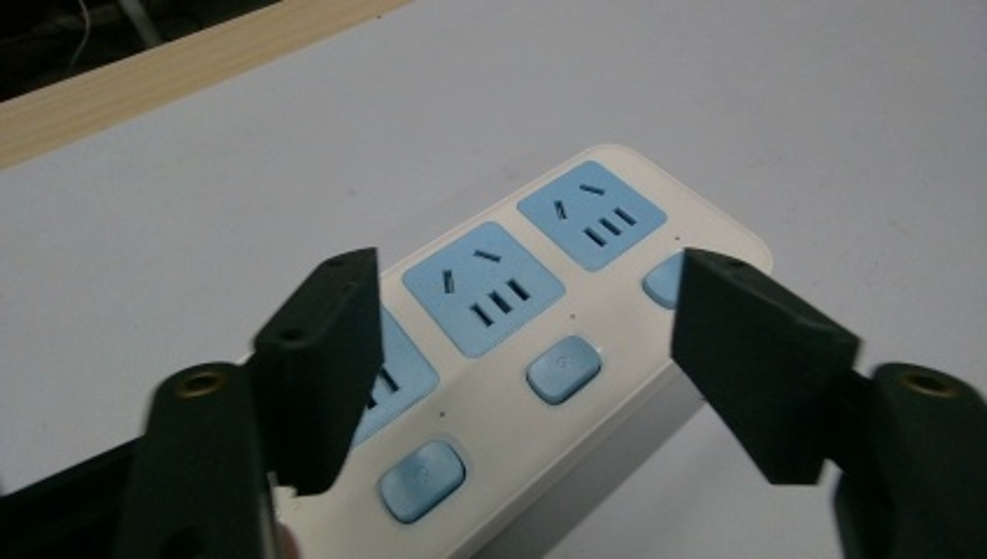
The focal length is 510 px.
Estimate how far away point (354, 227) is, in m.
0.191
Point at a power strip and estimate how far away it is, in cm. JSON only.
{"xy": [529, 303], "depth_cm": 13.6}
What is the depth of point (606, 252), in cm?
14.6
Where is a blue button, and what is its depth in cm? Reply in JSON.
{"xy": [427, 476], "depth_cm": 11.1}
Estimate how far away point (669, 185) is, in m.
0.160
